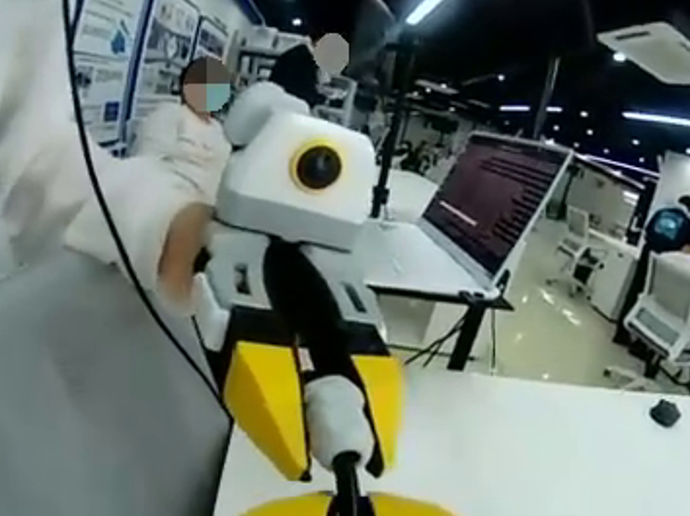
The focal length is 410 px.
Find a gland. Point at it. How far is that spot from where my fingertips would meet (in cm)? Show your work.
Where the fingertips would meet: pixel (368, 500), depth ≈ 12.5 cm
Gland: pixel (334, 421), depth ≈ 13.4 cm
Forward = object depth - fingertip depth = 13.4 - 12.5 = 0.9 cm
Right of the fingertips ≈ -1.2 cm
Down from the fingertips ≈ -2.5 cm
Distance = √(forward² + right² + down²) = √(0.9² + (-1.2)² + (-2.5)²) = 2.9 cm
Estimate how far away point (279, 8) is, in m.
3.886
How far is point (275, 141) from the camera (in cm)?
18.4
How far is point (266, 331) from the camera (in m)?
0.150
